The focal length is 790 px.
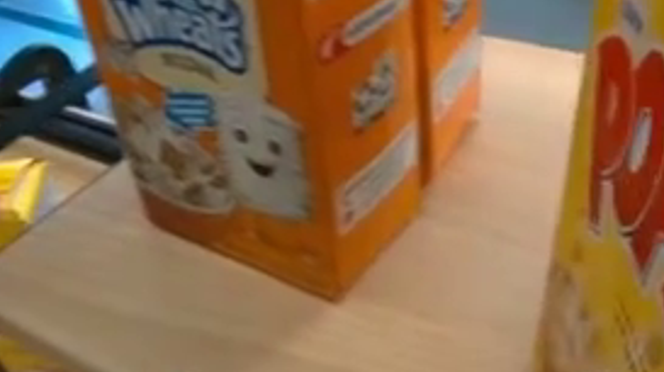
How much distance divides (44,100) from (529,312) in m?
0.151

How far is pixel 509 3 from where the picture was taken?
267.7 centimetres

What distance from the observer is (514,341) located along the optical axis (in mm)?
185

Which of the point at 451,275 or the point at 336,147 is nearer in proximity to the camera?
the point at 336,147

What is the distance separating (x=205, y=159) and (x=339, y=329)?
5.5cm

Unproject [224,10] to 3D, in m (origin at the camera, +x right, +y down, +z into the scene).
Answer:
(-0.022, -0.036, 0.169)

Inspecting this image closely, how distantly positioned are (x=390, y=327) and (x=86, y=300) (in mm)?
85

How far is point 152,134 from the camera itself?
21.1 cm

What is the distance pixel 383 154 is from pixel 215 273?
5.9cm

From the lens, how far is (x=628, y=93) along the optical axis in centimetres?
11.8

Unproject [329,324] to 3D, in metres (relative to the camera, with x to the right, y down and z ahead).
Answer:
(-0.001, 0.035, 0.197)

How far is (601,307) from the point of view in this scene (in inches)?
5.10

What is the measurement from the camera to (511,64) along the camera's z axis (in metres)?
0.291

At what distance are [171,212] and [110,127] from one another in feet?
1.190

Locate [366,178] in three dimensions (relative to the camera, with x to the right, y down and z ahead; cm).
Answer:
(0.8, -0.1, 19.4)

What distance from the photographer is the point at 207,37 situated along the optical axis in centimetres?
17.7

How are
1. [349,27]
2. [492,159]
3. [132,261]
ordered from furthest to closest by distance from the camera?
[492,159], [132,261], [349,27]

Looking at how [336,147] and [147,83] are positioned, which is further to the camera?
[147,83]

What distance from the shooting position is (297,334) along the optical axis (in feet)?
0.641

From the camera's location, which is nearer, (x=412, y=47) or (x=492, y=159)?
(x=412, y=47)

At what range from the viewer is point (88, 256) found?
0.229 metres

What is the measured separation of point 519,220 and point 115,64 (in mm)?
116

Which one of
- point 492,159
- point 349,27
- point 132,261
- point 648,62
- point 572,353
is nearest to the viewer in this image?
point 648,62
